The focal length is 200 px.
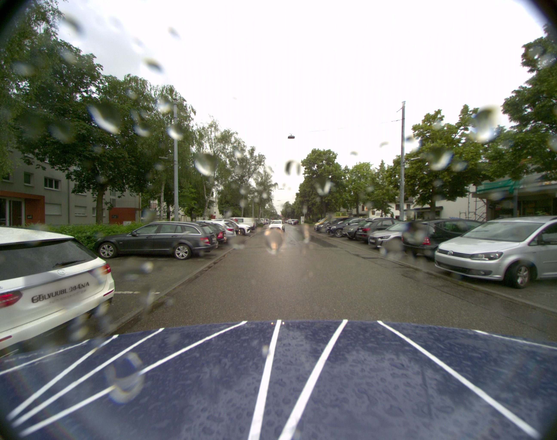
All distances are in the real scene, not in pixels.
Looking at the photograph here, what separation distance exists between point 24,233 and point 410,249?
43.8ft

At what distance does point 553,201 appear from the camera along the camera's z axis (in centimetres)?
1473

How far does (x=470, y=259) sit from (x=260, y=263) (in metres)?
6.11

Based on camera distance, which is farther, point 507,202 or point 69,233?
point 507,202

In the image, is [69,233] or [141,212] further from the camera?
[141,212]

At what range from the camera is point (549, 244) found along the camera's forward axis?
506 cm

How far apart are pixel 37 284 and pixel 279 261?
20.6 feet

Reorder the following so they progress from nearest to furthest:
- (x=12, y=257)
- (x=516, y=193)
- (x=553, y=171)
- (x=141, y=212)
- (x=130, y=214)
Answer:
(x=12, y=257), (x=553, y=171), (x=516, y=193), (x=130, y=214), (x=141, y=212)

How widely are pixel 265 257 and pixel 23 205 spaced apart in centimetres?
2037

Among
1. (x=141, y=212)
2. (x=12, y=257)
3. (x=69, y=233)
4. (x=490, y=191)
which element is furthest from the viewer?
(x=141, y=212)

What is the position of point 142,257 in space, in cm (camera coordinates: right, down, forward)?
(-516, 132, 738)

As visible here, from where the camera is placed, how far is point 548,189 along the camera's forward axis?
1384 centimetres

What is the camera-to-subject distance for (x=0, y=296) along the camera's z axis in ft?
6.26

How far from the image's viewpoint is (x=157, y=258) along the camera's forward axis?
319 inches

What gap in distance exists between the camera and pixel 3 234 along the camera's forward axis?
581 cm

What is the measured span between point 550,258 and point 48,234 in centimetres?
1386

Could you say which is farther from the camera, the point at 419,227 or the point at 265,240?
the point at 265,240

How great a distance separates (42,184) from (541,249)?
3317 centimetres

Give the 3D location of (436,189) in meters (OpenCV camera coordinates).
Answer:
(14.67, -3.05, 18.25)

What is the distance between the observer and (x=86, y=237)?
7.48m

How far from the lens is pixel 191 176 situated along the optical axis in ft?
59.5

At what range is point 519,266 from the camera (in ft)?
14.4

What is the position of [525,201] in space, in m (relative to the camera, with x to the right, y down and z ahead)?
(20.97, -1.74, 16.68)
